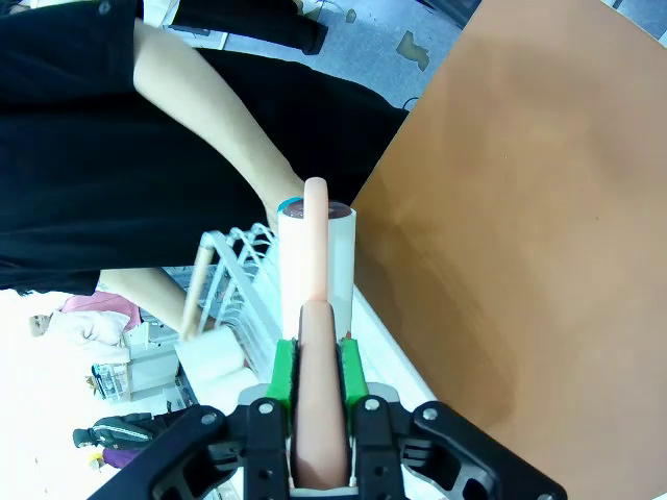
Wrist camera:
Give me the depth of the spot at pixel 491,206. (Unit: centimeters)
42.4 centimetres
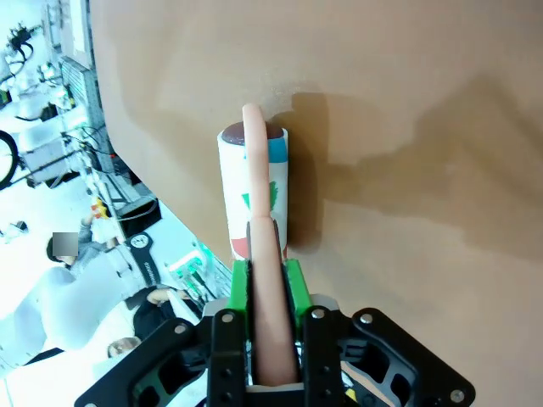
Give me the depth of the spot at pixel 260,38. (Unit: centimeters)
18.8 centimetres
